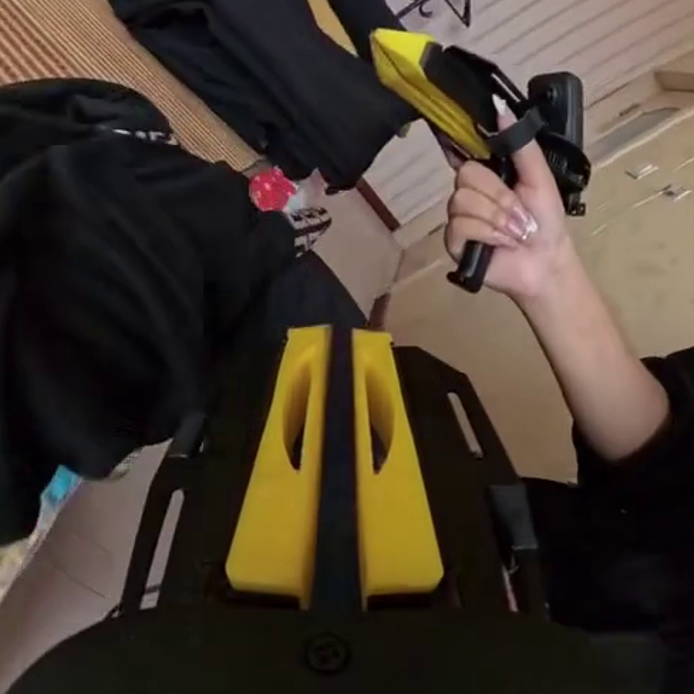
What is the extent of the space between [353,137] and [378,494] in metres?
0.507

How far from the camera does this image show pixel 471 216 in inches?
9.98

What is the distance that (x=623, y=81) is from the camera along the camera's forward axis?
192.4 centimetres

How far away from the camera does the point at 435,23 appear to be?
1.860 m

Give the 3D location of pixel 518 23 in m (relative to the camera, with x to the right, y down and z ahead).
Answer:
(1.022, -1.918, 1.800)

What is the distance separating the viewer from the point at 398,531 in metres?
0.069

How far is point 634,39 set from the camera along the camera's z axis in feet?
5.611

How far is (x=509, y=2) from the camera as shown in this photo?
5.655 feet

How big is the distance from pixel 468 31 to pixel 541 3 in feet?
1.679

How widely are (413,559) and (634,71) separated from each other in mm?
3185

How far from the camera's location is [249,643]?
47mm

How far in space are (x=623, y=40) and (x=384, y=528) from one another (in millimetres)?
3127

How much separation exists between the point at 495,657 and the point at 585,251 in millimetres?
1518

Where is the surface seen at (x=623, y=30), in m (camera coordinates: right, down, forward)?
(1.758, -1.997, 1.695)

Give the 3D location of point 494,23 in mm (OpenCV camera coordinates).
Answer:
(871, -1902, 1821)

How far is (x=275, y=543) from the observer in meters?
0.066

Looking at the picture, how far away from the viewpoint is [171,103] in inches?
14.56
